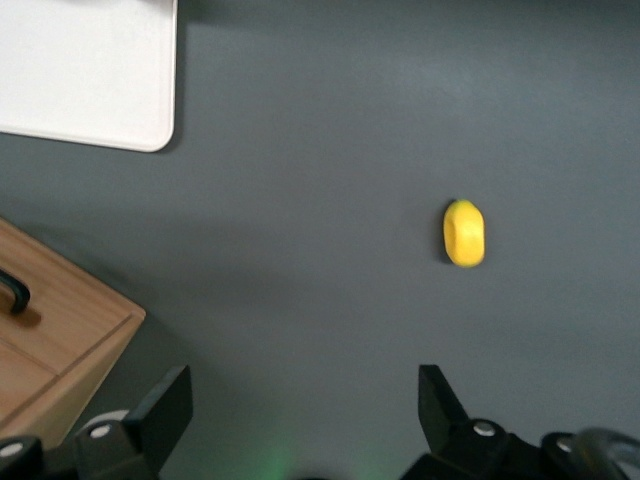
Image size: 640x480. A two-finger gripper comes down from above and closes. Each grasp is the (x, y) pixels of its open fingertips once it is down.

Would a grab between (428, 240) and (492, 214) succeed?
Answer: Yes

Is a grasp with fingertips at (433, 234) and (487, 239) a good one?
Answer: Yes

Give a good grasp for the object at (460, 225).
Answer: [[433, 238], [488, 235]]

